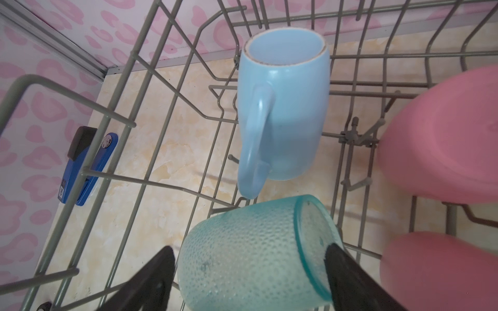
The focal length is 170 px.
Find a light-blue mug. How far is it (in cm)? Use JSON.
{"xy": [284, 67], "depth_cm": 10.6}
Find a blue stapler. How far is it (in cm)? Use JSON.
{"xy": [85, 133], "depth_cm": 33.2}
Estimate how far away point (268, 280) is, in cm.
9.0
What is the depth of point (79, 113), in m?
0.477
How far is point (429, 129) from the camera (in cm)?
9.1
